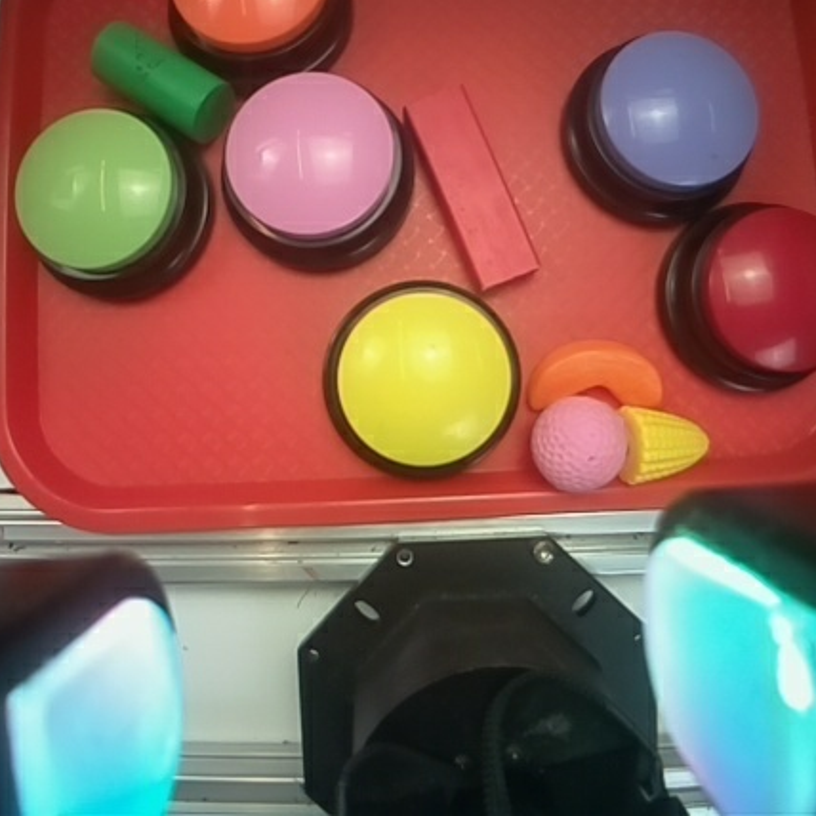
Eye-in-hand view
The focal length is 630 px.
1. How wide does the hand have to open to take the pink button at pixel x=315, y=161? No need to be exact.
Approx. 7 cm.
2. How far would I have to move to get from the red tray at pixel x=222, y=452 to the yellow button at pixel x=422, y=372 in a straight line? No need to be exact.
Approx. 10 cm.
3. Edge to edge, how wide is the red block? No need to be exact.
Approx. 3 cm.
